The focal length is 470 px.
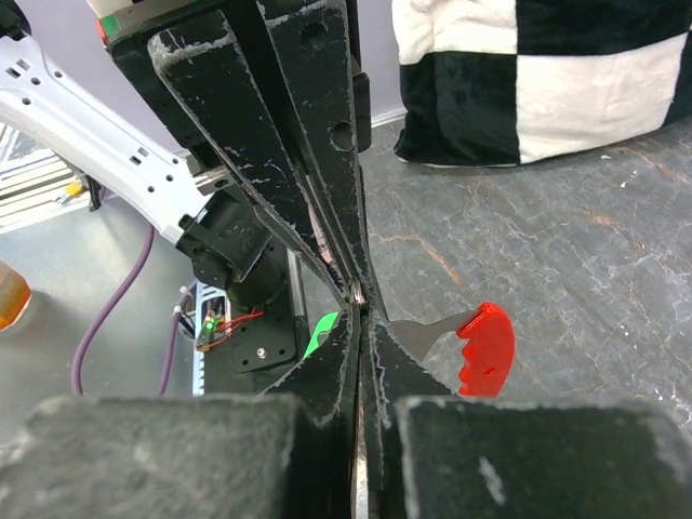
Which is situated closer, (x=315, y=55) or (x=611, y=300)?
(x=315, y=55)

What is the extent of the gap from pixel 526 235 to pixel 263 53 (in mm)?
429

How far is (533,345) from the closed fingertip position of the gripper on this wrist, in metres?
0.330

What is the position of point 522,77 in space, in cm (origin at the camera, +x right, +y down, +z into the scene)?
(18.3, -18.9, 47.5)

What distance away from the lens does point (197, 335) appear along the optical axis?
1.736ft

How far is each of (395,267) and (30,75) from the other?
1.206 ft

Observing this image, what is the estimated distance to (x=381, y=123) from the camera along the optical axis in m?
0.668

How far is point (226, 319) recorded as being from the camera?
524 millimetres

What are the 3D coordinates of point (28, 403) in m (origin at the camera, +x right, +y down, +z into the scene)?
(-0.354, 0.161, 0.533)

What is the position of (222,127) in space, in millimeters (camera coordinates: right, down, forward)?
(-34, -37, 132)

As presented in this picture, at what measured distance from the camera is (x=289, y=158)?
14.6 cm

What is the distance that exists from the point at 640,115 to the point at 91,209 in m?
0.741

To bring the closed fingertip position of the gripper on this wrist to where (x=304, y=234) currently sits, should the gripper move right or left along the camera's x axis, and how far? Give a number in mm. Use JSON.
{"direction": "left", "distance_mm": 19}

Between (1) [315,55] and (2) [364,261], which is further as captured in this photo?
(2) [364,261]

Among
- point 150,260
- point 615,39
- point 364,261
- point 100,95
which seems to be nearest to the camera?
point 364,261

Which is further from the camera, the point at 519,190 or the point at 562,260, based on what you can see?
the point at 519,190

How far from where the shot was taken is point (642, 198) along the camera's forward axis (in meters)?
0.487

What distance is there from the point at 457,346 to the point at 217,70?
378 millimetres

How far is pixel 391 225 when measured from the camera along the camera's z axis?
21.80 inches

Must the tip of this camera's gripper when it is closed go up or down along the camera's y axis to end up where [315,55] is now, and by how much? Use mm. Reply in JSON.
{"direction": "up", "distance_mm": 72}

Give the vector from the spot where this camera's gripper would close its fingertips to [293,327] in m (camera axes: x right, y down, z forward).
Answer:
(-0.060, 0.054, 0.347)

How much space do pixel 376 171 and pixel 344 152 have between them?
1.555 ft

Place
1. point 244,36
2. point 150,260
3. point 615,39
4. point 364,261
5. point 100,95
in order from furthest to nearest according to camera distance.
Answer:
point 100,95, point 150,260, point 615,39, point 364,261, point 244,36

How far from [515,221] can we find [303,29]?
1.445 feet

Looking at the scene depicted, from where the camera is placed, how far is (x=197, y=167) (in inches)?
7.80

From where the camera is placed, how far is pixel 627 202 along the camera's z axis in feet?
1.602

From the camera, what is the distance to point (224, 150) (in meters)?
0.138
